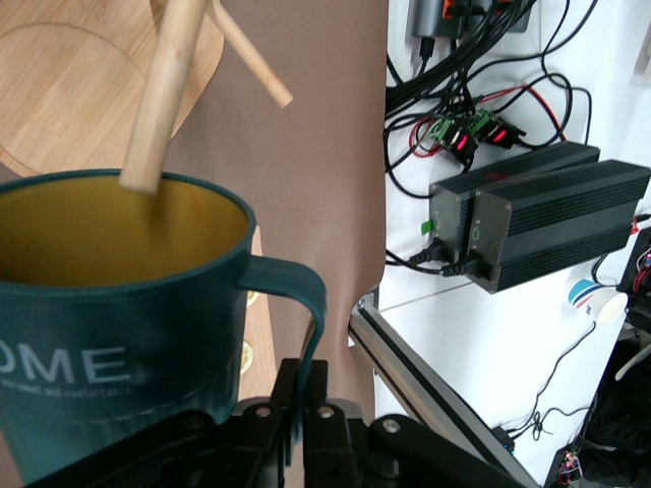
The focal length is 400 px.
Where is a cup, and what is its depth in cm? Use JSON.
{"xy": [602, 302], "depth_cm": 68.5}
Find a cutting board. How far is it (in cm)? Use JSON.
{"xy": [75, 56], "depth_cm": 29.4}
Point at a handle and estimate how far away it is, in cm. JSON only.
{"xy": [168, 45], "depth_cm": 14.7}
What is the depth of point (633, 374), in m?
1.335
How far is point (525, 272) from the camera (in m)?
0.476
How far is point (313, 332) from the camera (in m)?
0.126
